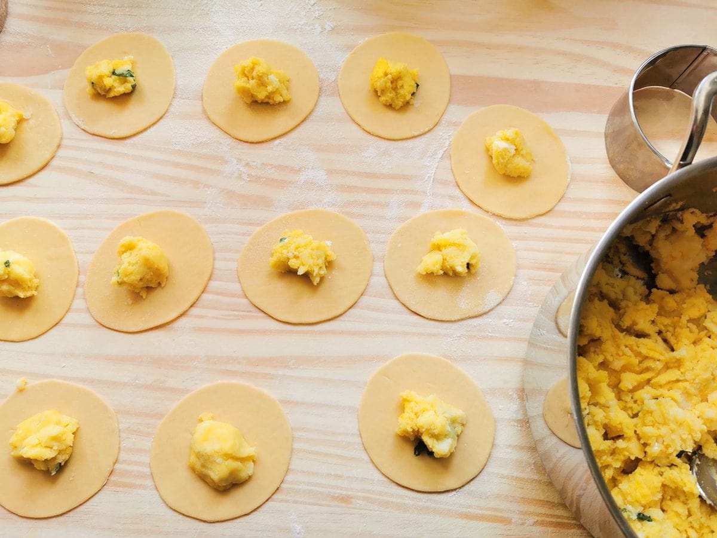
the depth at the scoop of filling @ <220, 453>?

16.3 inches

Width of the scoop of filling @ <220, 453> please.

1.6 inches

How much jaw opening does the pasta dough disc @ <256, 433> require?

3.2 inches

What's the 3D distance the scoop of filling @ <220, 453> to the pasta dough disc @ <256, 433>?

1.1 inches

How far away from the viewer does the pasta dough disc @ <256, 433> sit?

17.2 inches

